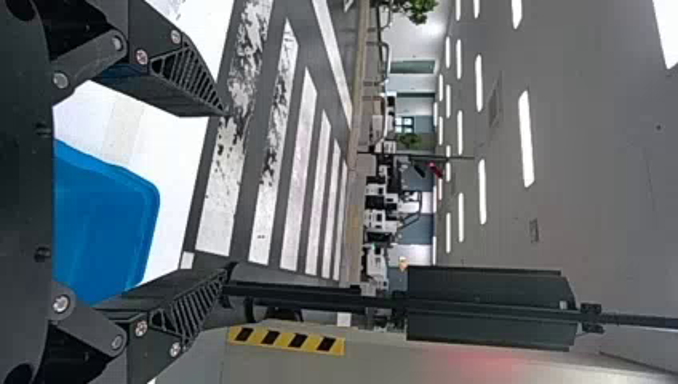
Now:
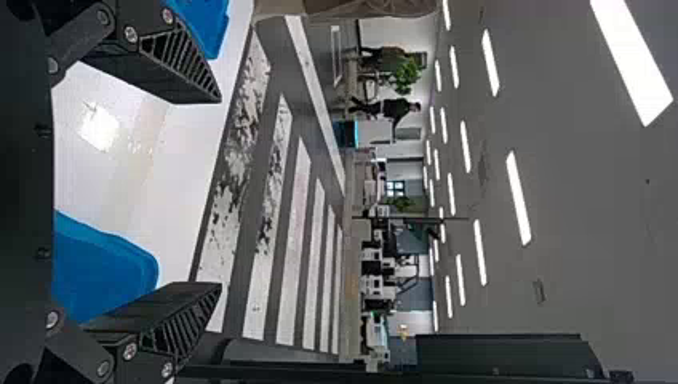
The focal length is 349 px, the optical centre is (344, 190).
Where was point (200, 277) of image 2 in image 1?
[207, 205]
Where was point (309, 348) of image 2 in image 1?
[311, 273]
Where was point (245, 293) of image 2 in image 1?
[250, 222]
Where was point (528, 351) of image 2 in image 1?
[509, 284]
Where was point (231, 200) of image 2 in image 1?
[235, 132]
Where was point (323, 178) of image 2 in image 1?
[330, 112]
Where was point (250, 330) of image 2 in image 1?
[255, 255]
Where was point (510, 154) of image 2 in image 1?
[524, 94]
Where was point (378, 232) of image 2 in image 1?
[383, 168]
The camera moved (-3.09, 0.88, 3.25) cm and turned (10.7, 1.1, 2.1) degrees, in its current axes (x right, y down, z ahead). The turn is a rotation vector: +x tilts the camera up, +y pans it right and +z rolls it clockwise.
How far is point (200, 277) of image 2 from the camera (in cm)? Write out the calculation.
Same point in image 1: (207, 205)
Lens distortion: small
Without the rotation = (207, 205) rotated by (-10.7, -1.1, -2.1) degrees = (197, 277)
Shift in x = 197 - 200 = -3 px, too small to triangulate
Depth by eye ~ 194.1 cm
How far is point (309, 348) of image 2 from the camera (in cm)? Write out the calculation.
Same point in image 1: (311, 273)
Lens distortion: small
Without the rotation = (311, 273) rotated by (-10.7, -1.1, -2.1) degrees = (306, 348)
Shift in x = 306 - 309 = -3 px, too small to triangulate
Depth by eye ~ 422.5 cm
